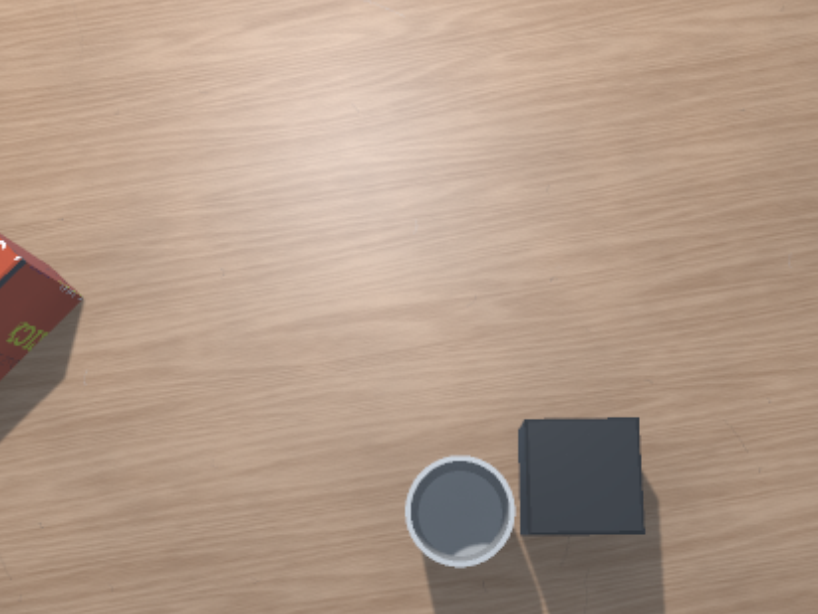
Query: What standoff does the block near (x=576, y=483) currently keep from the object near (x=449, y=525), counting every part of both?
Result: 0.005 metres
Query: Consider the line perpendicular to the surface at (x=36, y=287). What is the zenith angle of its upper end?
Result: 90°
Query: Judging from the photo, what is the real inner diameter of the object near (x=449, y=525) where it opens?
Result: 0.034 metres
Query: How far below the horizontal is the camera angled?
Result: 76°
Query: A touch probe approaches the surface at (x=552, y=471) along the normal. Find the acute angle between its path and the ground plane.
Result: 90°
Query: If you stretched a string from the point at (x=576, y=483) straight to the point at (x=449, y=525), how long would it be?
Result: 0.057 metres
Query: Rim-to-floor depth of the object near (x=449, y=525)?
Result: 0.039 metres
